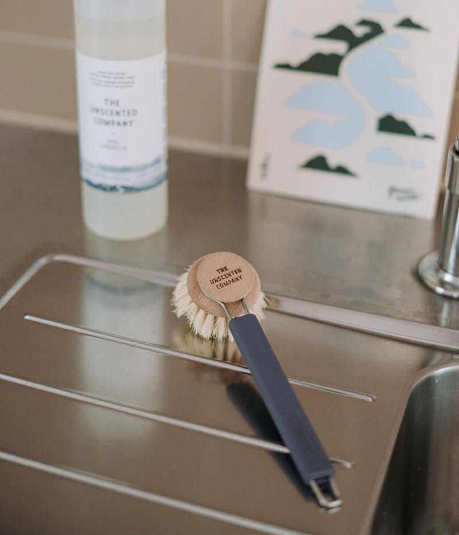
Q1. What's the actual width across the white bottle label at <123, 121> in cm?
A1. about 7.4 centimeters

Q2. how long is the white bottle label at <123, 121>
[cm]
A2. about 11.1 centimeters

Q3. camera to the white bottle label at <123, 121> distance pls
[cm]
A3. about 91.1 centimeters

